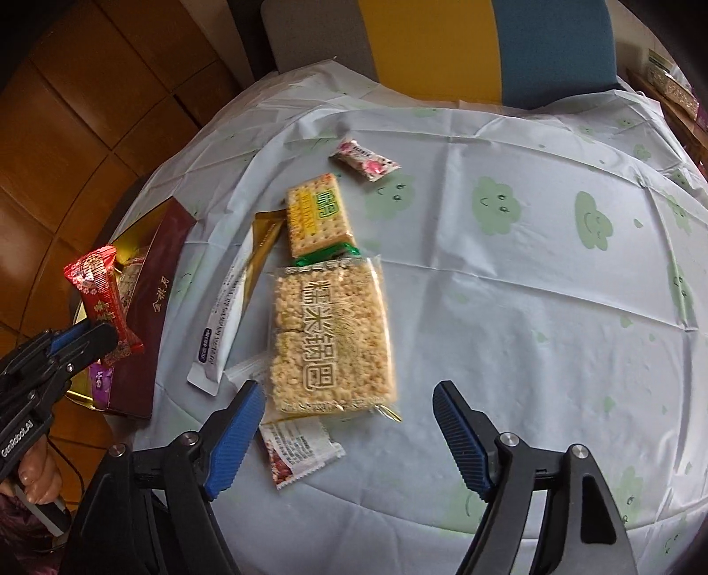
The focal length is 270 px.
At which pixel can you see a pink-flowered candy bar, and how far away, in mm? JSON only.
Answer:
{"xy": [365, 159], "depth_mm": 232}

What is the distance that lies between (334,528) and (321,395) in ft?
0.302

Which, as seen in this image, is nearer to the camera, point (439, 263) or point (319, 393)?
point (319, 393)

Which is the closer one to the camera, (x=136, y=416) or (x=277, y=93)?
(x=136, y=416)

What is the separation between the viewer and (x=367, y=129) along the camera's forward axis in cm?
26.2

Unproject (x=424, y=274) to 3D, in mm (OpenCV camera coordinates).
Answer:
(54, -24, 185)

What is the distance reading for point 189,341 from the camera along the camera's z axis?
226 millimetres

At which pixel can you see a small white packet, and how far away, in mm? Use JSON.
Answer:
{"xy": [301, 446], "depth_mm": 148}

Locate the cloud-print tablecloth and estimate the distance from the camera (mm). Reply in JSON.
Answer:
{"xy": [531, 287], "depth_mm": 157}

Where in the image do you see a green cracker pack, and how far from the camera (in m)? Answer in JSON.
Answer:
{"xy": [316, 216], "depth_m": 0.211}

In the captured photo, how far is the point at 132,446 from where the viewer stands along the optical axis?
0.205 m

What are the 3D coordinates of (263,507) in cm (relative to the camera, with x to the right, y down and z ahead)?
(-5.9, 13.9, 14.7)

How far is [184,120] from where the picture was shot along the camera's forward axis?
2.768 feet

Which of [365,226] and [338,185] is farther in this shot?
[338,185]

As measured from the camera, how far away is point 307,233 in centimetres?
20.6

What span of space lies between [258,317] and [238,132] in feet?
1.395

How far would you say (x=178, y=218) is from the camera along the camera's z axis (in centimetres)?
27.9

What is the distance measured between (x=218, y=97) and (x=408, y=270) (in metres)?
1.442

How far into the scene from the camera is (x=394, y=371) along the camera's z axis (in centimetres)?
16.5

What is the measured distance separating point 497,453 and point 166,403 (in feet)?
0.878

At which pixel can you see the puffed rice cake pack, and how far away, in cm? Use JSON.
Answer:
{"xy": [332, 336], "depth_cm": 16.0}

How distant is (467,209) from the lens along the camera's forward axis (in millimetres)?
195

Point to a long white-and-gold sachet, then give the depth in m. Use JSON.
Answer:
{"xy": [234, 309], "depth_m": 0.205}
